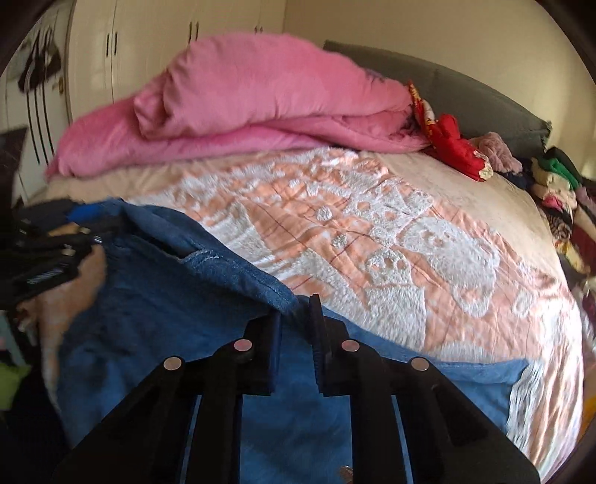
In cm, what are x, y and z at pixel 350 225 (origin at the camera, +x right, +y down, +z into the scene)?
(7.6, -2.7, 30.6)

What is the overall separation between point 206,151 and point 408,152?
65.9cm

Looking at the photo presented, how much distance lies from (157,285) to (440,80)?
2.074 metres

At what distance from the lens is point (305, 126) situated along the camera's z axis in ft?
1.608

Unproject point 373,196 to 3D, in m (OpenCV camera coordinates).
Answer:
(0.137, -0.084, 0.376)

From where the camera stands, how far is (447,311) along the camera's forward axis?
8.57 inches

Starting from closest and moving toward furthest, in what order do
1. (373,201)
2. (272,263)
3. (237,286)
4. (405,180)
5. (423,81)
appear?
1. (237,286)
2. (272,263)
3. (373,201)
4. (405,180)
5. (423,81)

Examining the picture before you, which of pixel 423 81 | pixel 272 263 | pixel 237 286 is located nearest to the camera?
pixel 237 286

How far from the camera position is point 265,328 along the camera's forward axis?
0.088 metres

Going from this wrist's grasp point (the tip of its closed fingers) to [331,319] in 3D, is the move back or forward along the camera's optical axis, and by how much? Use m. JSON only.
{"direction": "back", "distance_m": 0.036}

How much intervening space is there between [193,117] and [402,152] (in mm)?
658

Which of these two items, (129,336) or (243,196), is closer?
(129,336)

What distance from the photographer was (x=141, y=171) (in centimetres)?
40.9

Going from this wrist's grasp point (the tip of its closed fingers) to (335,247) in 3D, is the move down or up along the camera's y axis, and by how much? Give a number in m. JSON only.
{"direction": "up", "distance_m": 0.033}

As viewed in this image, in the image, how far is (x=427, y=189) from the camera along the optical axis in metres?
0.480

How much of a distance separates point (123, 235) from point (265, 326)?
0.142m

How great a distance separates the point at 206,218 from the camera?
0.289m

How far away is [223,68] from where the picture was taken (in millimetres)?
294

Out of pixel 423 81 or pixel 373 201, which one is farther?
pixel 423 81

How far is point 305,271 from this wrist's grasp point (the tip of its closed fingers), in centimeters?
11.5

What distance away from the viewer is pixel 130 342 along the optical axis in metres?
0.142

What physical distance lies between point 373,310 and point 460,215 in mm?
324

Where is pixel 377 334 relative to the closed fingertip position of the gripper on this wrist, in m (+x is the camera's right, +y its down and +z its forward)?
(0.076, 0.047, 0.062)

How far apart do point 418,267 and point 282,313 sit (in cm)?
22.0

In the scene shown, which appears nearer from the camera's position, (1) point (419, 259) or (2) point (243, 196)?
(1) point (419, 259)

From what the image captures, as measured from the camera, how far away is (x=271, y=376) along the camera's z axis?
0.208 feet

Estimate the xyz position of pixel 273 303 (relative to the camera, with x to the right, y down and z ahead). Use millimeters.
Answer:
(-11, 29, 109)
